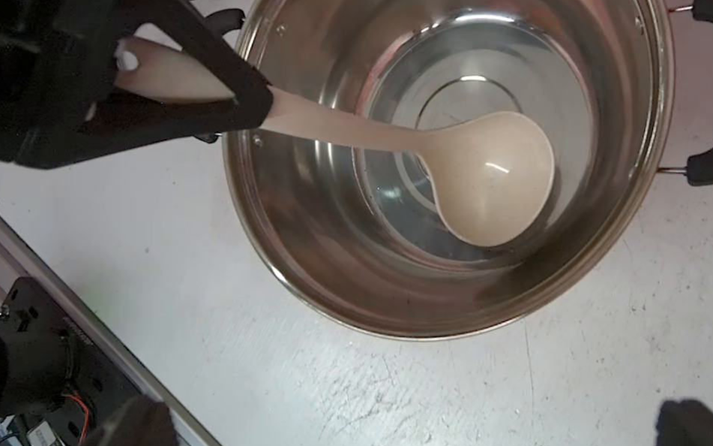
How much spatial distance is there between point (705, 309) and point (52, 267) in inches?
23.16

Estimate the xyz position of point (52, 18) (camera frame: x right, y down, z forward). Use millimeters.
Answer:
(-71, -46, 124)

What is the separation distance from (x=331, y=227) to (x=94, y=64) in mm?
219

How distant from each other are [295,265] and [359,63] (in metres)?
0.174

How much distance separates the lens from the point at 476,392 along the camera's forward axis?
1.164 feet

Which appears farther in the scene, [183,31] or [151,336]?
[151,336]

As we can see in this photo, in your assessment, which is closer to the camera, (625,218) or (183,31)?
(183,31)

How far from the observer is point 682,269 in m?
0.302

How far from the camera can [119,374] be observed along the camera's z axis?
50.0cm

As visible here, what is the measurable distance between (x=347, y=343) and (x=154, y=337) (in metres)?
0.195

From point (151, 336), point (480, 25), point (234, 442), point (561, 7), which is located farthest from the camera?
point (151, 336)

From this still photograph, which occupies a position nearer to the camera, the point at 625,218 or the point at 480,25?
the point at 625,218

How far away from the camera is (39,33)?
0.126 m

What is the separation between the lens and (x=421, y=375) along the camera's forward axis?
0.374 m

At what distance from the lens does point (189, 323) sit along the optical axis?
482mm

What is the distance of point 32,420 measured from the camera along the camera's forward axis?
0.529m

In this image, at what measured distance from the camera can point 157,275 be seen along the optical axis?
1.666ft

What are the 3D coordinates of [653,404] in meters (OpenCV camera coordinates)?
(0.182, 0.102, 0.304)

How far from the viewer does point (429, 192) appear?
15.12 inches

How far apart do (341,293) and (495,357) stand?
0.405ft

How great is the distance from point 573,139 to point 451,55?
0.379ft

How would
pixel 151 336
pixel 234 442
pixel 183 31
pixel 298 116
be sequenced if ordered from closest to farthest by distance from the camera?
pixel 183 31 → pixel 298 116 → pixel 234 442 → pixel 151 336

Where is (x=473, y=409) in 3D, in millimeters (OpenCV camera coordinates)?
(81, 115, 354)
